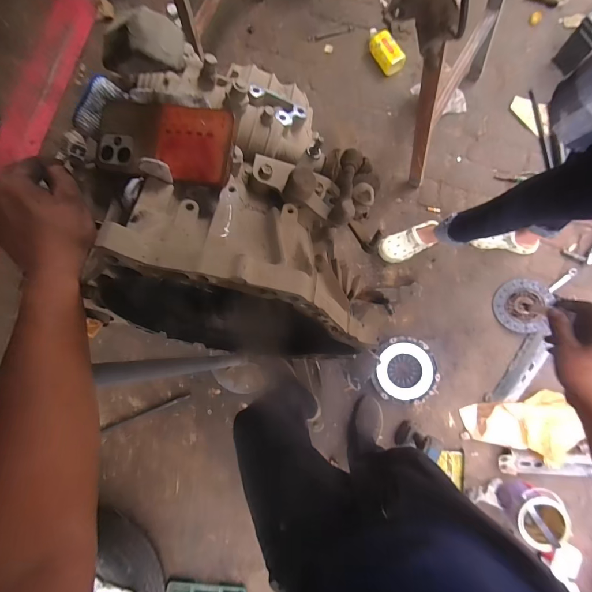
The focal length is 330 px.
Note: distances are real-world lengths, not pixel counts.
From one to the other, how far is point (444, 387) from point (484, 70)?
4.127ft

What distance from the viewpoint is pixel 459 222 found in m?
1.122

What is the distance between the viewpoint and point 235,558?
1299 mm

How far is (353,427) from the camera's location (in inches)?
49.53

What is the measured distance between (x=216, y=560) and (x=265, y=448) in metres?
0.998

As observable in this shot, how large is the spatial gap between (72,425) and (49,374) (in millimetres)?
50

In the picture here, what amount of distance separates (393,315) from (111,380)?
1205mm

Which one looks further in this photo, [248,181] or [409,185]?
[409,185]

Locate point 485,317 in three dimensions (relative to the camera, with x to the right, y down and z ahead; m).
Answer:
(0.736, 0.084, 1.299)

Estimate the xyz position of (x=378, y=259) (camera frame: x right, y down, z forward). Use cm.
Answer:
(33.8, -14.9, 136.4)

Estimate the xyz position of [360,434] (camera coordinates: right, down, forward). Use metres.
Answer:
(0.236, 0.509, 1.227)

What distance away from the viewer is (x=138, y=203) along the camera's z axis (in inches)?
12.61

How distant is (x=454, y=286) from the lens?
4.340 feet

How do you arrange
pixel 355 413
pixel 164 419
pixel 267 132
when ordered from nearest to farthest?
pixel 267 132
pixel 355 413
pixel 164 419

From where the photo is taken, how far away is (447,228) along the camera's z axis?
1.154 meters

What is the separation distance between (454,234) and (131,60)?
1089mm

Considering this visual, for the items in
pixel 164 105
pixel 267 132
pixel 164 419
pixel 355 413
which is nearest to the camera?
pixel 164 105

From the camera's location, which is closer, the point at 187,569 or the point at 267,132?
the point at 267,132

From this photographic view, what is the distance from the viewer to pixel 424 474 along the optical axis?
0.659m

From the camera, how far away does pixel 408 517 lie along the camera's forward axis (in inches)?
18.60

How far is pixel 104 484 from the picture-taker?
4.428 ft

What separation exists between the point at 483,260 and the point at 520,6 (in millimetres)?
1000
